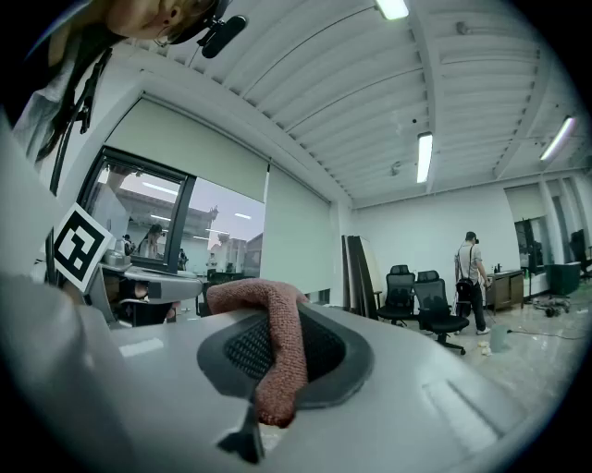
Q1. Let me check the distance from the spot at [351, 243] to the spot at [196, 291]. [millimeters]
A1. 2968 millimeters.

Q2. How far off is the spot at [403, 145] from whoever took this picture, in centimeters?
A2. 165.5 centimeters.

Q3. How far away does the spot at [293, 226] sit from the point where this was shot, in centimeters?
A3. 205.5 centimeters.

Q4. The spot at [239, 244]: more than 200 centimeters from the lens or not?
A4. No.

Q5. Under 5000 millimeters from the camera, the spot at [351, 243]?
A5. Yes.

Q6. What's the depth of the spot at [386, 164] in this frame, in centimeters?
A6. 217.1 centimeters.

